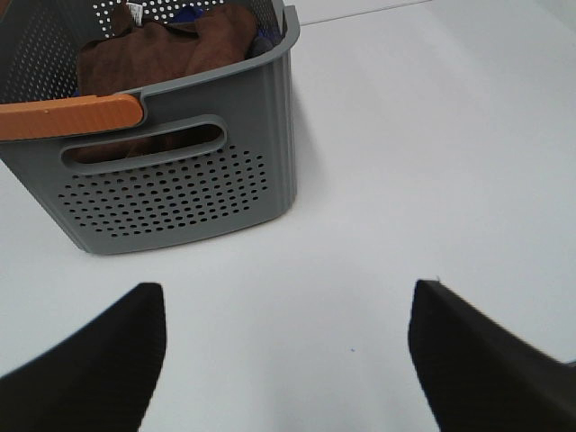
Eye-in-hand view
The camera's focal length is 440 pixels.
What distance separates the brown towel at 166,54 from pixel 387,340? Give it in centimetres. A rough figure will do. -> 35 cm.
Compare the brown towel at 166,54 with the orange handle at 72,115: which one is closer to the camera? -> The orange handle.
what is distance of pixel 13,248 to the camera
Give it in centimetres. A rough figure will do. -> 46 cm.
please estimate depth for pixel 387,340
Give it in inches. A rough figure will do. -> 15 in.
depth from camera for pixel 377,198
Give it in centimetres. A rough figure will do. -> 47 cm.
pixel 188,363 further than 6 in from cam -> Yes.
